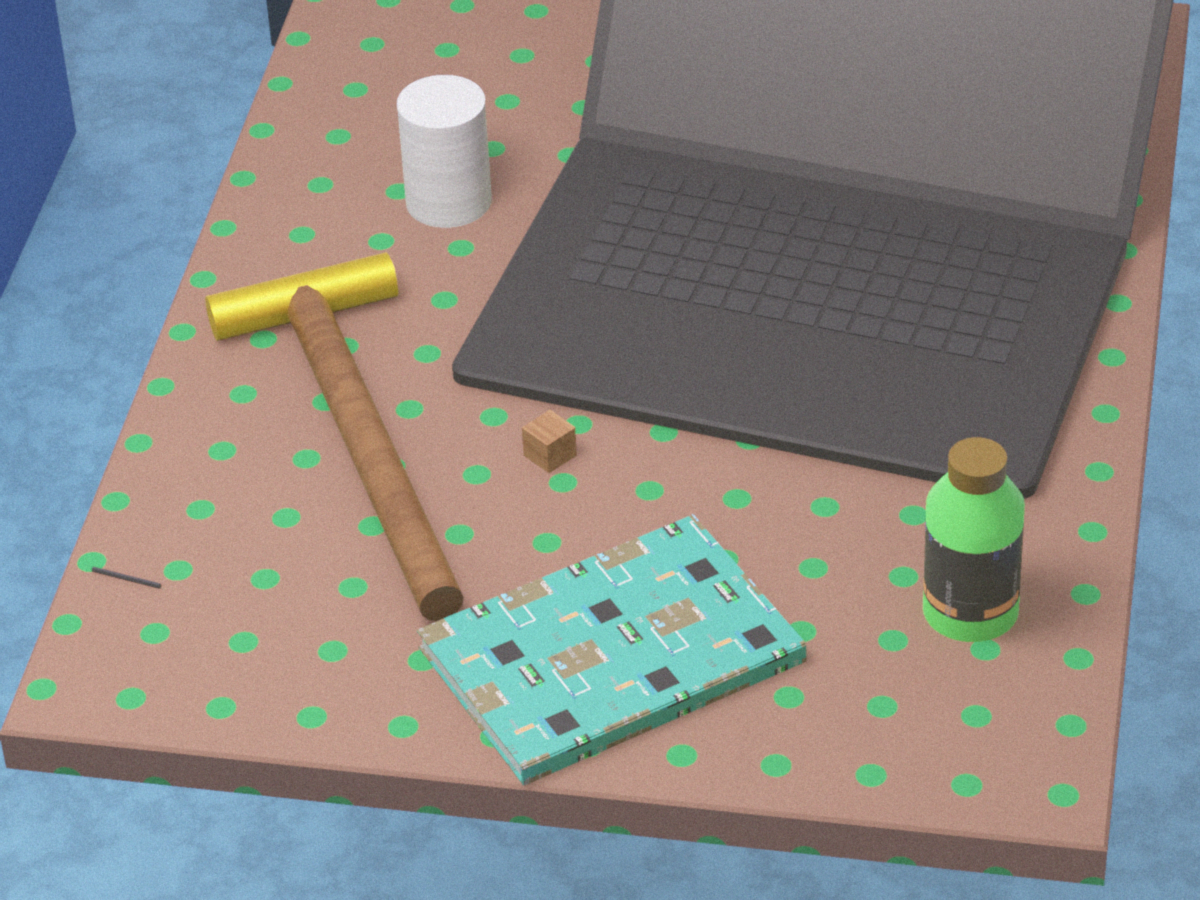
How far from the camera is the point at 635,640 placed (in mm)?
1964

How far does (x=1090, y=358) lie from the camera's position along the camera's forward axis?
84.25 inches

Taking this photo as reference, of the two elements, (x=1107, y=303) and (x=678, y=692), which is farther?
(x=1107, y=303)

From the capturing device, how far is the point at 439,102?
7.276 ft

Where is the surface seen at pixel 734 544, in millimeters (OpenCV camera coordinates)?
(74, 52, 2036)

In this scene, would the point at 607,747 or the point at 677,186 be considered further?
the point at 677,186

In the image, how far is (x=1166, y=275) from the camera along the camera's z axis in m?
3.255

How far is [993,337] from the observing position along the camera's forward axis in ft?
7.010

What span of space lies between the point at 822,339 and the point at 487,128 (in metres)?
0.300

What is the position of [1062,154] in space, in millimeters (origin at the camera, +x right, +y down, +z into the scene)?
(274, -175, 2207)

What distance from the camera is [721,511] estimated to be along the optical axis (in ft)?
6.744

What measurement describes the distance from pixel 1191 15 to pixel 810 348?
4.961 feet

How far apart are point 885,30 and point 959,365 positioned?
0.232 metres

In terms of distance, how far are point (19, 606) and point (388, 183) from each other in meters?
0.840

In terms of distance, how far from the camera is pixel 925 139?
2.230m

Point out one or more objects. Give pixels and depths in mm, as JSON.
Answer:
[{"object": "block", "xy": [549, 441], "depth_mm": 2071}]

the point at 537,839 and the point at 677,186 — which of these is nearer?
the point at 677,186

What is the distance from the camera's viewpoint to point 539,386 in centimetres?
212.1
